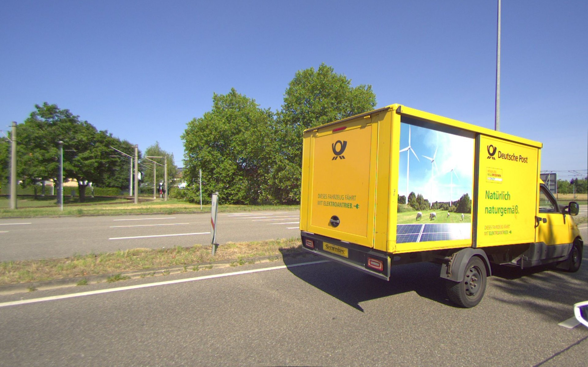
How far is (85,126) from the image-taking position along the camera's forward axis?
44.0 m

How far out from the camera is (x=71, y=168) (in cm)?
3860

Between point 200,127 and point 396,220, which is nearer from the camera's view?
point 396,220

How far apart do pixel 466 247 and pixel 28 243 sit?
9613 millimetres

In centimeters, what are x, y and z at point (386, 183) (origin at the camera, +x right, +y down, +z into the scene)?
(92, -3, 308)

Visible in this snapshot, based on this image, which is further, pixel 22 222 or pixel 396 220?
pixel 22 222

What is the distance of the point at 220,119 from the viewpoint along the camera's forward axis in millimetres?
43978

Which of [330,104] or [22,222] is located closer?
[330,104]

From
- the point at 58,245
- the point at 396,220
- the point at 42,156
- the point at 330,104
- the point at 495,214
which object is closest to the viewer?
the point at 330,104

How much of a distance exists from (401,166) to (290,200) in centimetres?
132

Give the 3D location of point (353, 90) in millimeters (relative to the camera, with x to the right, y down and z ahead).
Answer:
(528, -839, 2771)

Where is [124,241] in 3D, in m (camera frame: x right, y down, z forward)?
(-4.55, 1.43, 7.99)

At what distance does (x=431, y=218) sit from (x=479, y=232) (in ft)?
3.36

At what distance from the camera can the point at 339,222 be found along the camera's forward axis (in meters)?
2.78

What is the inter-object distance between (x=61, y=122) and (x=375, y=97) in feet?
150

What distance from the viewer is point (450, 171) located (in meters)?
3.53

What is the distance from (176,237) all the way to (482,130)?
25.9 ft

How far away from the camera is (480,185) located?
12.7 feet

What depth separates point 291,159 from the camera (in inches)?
105

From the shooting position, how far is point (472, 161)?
3.78 m

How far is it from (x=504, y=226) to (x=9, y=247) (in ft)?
33.2

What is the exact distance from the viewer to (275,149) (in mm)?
2918

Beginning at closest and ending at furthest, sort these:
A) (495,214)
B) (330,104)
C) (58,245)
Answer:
1. (330,104)
2. (495,214)
3. (58,245)
